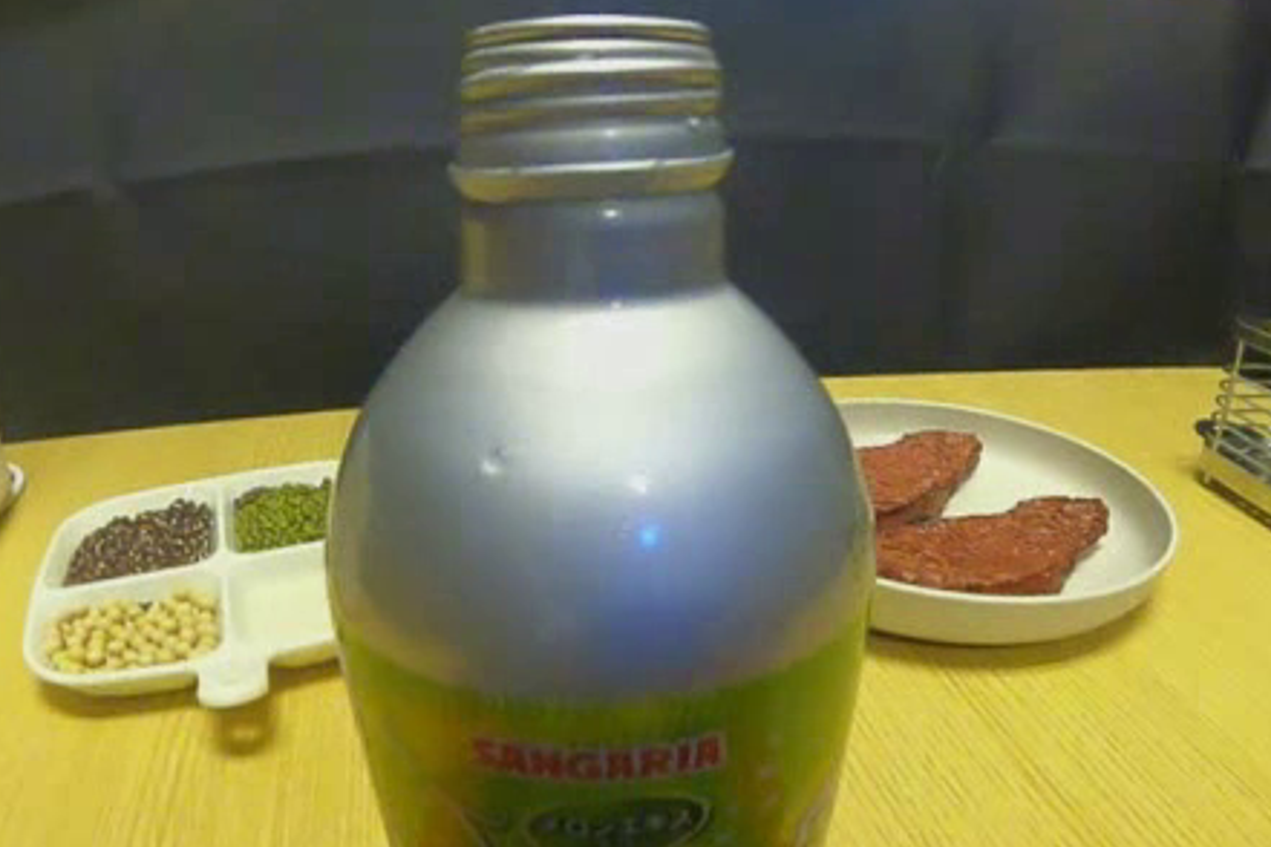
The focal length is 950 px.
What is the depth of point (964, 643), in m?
0.297
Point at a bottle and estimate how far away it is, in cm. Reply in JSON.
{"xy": [592, 488], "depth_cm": 7.9}
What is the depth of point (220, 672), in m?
0.261
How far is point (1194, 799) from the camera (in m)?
0.227
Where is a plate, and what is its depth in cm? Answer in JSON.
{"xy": [1027, 468], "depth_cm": 41.8}
